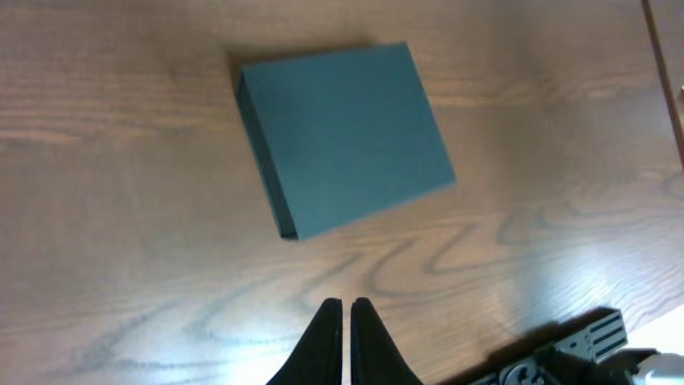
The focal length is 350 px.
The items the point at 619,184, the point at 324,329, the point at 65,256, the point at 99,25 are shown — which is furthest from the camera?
the point at 619,184

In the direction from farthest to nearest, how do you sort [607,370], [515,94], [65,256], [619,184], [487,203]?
1. [619,184]
2. [515,94]
3. [487,203]
4. [607,370]
5. [65,256]

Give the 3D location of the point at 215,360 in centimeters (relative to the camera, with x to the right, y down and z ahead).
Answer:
(-14.2, 18.3, 37.6)

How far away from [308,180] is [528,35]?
1.766ft

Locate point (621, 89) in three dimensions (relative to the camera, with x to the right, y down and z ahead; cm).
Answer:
(57.6, -21.7, 71.6)

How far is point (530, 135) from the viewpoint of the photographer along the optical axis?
0.599 metres

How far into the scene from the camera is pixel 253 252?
0.405 m

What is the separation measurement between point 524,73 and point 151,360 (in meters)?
0.694

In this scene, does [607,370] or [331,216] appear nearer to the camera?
[331,216]

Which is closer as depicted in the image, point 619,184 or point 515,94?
point 515,94

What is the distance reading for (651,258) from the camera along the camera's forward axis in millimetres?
687

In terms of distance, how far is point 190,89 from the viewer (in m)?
0.399

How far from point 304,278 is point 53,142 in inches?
11.73

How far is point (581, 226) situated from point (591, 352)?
211 mm

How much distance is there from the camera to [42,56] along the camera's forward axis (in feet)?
1.146

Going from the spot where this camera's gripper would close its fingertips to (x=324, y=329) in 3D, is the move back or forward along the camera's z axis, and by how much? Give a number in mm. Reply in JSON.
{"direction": "back", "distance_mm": 23}

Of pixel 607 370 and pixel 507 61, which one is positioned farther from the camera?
pixel 507 61

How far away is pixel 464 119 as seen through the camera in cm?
54.7

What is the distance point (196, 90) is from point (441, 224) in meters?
0.370

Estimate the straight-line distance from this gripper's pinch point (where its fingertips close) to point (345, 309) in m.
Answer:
0.361

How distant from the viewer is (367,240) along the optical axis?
460 millimetres

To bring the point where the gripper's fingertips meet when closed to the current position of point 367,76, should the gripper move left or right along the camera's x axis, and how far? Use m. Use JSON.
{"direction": "right", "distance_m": 0.026}

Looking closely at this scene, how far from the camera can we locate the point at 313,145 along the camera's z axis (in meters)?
0.357

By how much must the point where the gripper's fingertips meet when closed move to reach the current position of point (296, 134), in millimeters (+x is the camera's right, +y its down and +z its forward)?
(-48, -94, 257)

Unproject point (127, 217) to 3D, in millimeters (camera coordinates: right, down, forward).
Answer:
(-228, 25, 361)

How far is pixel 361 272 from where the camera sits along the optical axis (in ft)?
1.484

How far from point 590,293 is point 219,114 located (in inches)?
26.49
